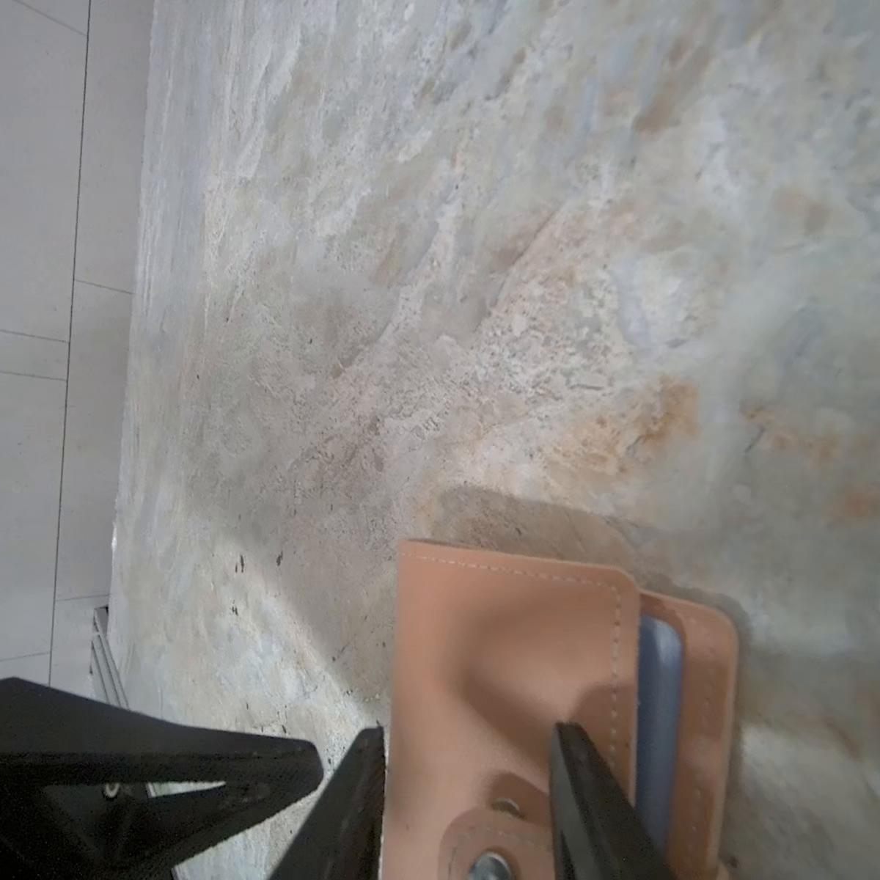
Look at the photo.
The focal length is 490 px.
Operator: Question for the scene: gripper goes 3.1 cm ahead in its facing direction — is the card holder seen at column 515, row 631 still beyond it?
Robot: no
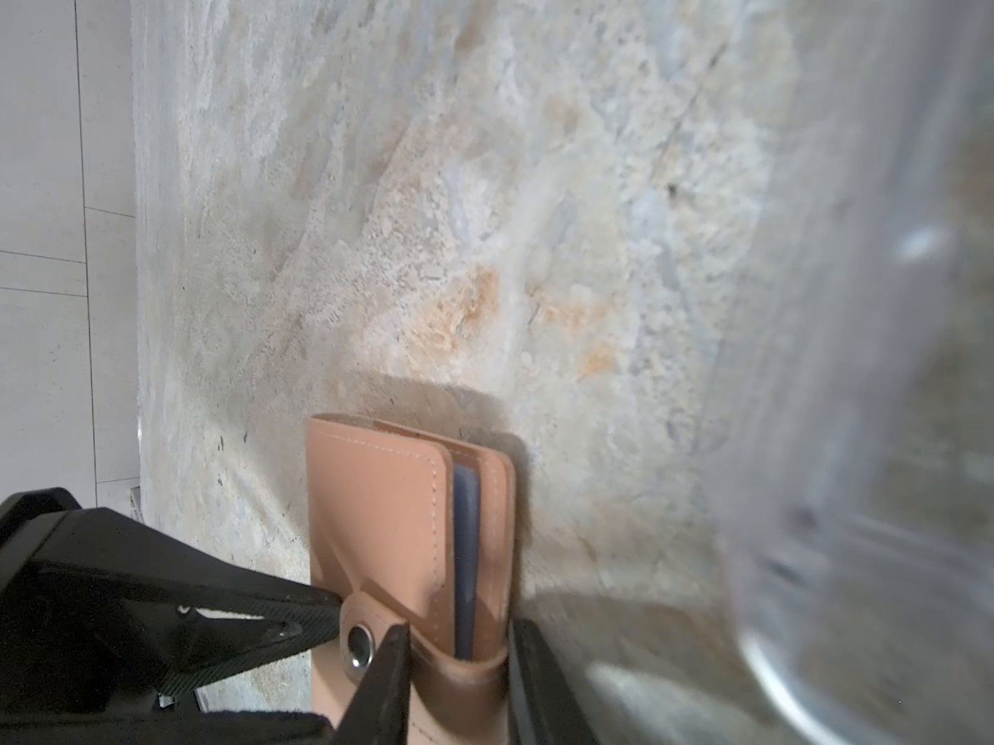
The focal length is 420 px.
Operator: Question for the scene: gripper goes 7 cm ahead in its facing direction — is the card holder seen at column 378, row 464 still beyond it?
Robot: no
